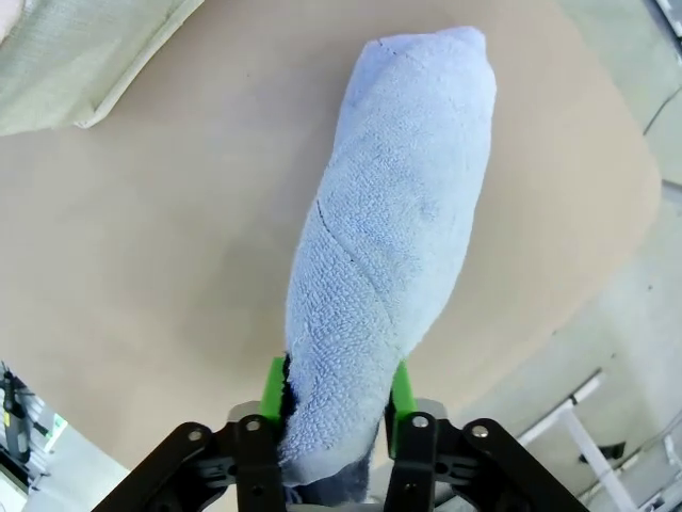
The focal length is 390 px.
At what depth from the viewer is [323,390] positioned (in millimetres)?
106

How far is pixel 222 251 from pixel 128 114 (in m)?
0.12

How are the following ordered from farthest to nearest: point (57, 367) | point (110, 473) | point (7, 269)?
point (110, 473)
point (57, 367)
point (7, 269)

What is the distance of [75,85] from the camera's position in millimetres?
162

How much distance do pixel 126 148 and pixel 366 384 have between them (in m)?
0.23

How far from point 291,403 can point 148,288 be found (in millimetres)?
212

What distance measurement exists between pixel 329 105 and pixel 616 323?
5.564ft

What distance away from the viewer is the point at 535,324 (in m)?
0.29

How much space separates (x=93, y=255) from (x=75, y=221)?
3.1 centimetres

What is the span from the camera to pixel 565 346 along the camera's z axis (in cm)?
139.4

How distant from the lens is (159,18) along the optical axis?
0.591 ft

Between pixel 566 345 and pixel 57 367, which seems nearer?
pixel 57 367

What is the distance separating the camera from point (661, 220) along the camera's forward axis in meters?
1.22

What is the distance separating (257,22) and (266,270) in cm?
16.9

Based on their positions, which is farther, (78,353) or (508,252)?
(78,353)

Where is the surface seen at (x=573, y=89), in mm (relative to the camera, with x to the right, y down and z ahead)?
(168, -126, 226)

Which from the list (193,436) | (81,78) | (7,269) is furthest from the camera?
(7,269)

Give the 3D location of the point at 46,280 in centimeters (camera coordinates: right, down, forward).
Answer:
(-25.8, 1.5, 26.9)

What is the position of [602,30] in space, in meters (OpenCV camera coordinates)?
(0.912, -0.814, 0.954)

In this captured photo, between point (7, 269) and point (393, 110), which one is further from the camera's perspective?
point (7, 269)

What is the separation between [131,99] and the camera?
22.4 centimetres

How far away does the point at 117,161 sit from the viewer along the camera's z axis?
0.24 metres

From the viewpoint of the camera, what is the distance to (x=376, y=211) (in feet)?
0.42
